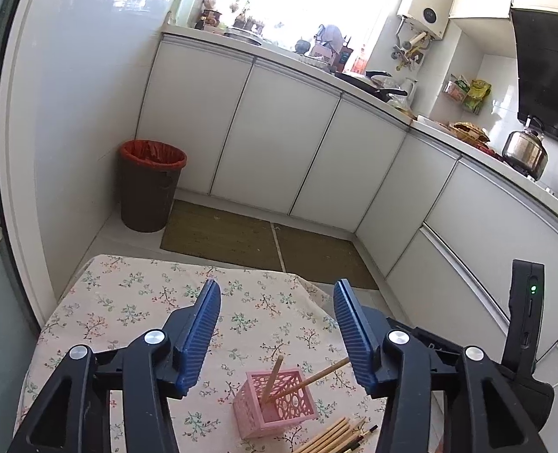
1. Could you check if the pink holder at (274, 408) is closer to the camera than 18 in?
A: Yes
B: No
A
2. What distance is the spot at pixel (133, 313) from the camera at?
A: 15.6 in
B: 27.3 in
A
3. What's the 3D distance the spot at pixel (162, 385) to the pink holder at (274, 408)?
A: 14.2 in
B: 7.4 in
A
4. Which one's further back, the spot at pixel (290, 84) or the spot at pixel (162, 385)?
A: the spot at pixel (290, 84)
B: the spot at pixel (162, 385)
A
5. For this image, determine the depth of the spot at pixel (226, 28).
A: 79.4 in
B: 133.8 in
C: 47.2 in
C
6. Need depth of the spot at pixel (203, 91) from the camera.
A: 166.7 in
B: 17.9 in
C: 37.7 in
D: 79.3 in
C
